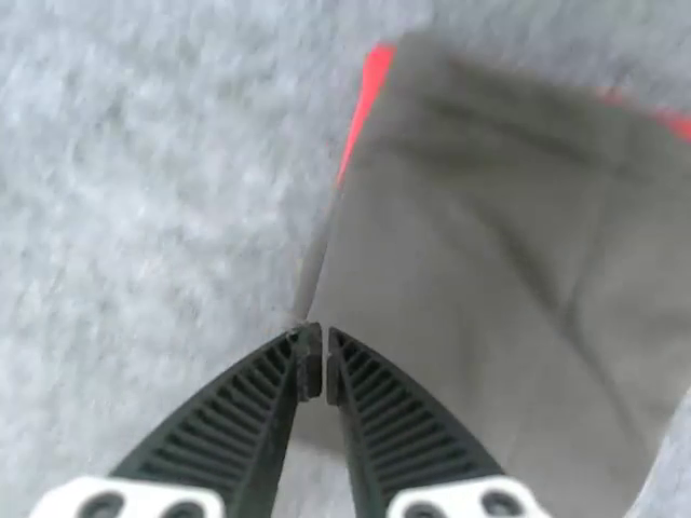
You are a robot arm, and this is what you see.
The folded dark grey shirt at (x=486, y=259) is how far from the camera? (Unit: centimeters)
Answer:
19.4 centimeters
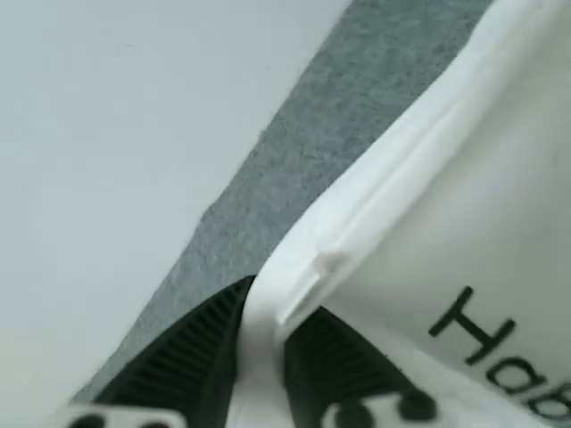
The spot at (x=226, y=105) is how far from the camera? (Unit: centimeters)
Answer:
40.6 centimeters
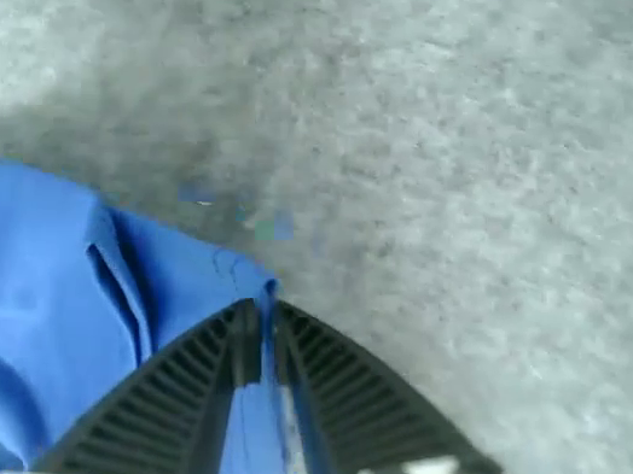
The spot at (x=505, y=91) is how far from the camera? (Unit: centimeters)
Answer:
19.0 centimeters
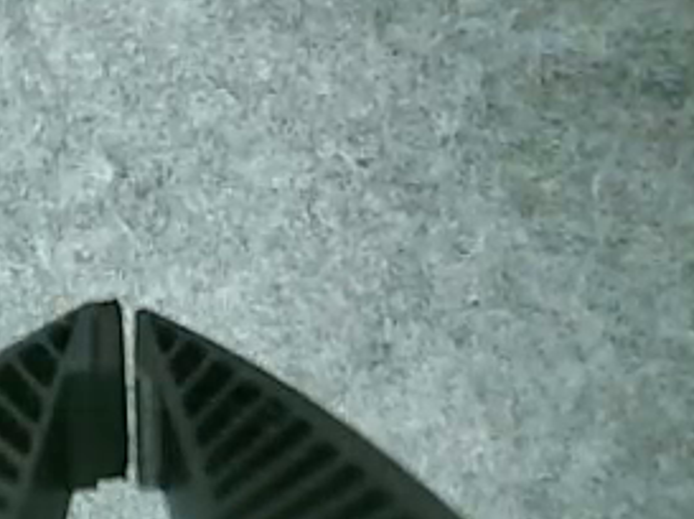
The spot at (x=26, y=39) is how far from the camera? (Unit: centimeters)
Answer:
25.4 centimeters
